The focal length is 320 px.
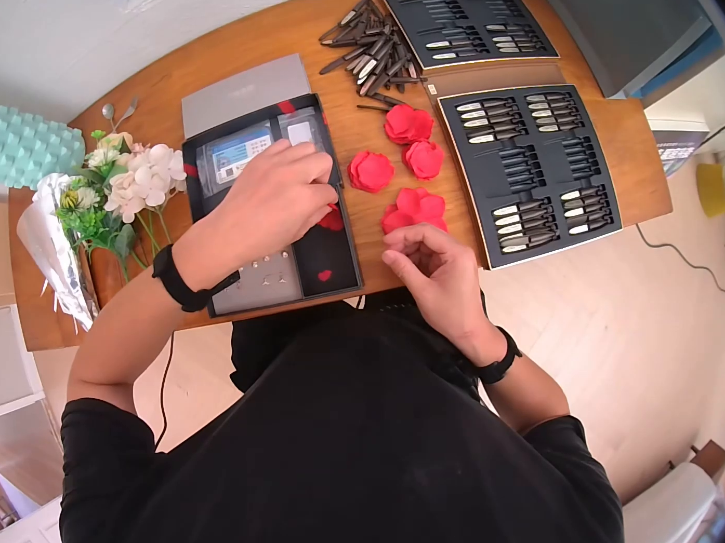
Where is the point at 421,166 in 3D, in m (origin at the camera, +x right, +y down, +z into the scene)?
(0.074, -0.124, 0.366)

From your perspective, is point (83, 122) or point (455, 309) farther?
point (83, 122)

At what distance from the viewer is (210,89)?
0.363m

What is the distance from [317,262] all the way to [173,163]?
0.780 ft

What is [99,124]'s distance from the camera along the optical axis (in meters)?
0.398

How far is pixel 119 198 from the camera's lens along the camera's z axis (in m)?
0.314

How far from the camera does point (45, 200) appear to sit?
12.43 inches

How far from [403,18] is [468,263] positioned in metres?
0.356

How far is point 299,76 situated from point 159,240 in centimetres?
31.4

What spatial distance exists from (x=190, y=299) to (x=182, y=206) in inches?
7.45

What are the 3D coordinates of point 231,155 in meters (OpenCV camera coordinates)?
(-0.176, -0.162, 0.393)

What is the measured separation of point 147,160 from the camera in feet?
1.091

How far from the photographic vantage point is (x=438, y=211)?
384 millimetres

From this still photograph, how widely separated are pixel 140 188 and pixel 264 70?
0.751 feet

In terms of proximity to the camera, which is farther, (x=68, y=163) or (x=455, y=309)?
(x=68, y=163)

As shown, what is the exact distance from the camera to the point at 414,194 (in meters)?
0.384

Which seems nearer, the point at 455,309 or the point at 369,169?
the point at 455,309

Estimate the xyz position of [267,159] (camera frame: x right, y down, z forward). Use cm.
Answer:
(-8.9, -11.0, 28.7)

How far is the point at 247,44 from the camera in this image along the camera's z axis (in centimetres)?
39.2

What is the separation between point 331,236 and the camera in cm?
40.5

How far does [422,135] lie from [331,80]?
14.8cm
